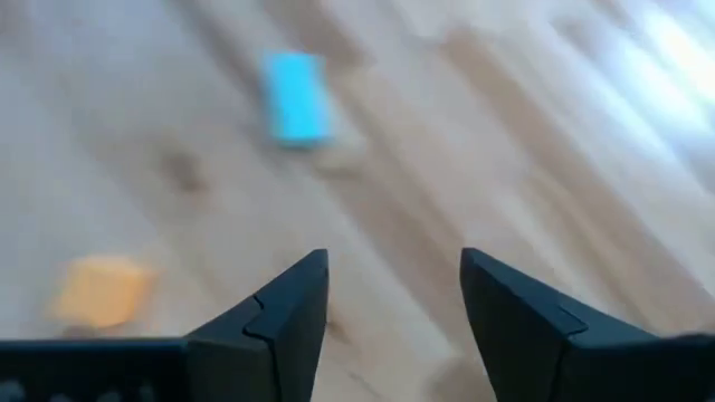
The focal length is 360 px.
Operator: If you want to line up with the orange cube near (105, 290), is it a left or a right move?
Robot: left
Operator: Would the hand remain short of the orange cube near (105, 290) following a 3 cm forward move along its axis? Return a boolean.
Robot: true
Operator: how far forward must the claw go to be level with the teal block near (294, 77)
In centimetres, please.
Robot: about 16 cm
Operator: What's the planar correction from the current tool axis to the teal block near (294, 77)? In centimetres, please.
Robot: left by 6 cm / up by 5 cm
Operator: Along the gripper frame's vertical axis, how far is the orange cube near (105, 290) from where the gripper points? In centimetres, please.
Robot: down by 6 cm
